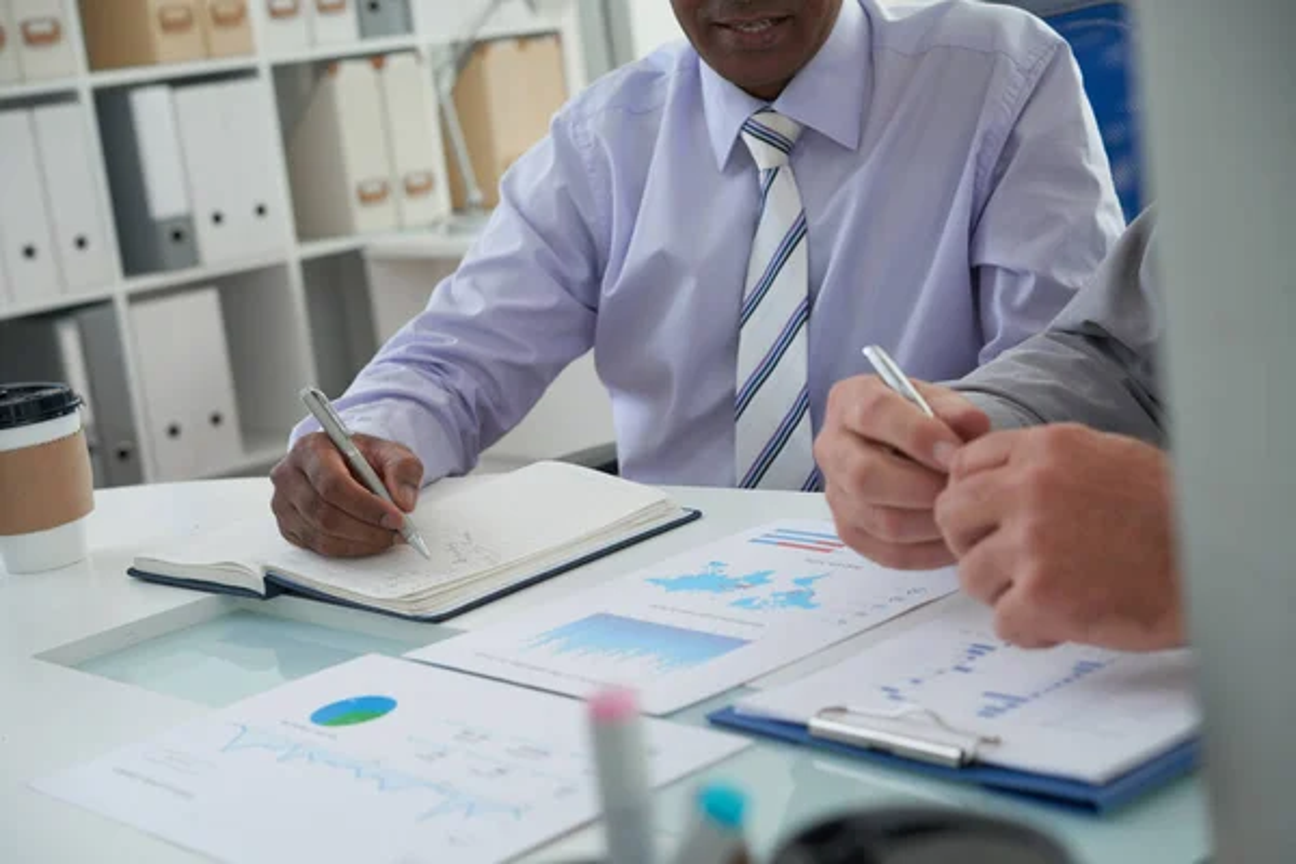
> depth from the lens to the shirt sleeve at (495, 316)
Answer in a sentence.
From the lens, the shirt sleeve at (495, 316) is about 211.5 cm away.
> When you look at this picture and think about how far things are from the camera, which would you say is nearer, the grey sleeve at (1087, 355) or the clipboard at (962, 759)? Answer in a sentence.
Between the grey sleeve at (1087, 355) and the clipboard at (962, 759), the one more in the foreground is the clipboard.
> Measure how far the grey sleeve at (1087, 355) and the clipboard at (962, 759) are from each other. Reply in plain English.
Straight-line distance, the grey sleeve at (1087, 355) to the clipboard at (962, 759): 51.1 cm.
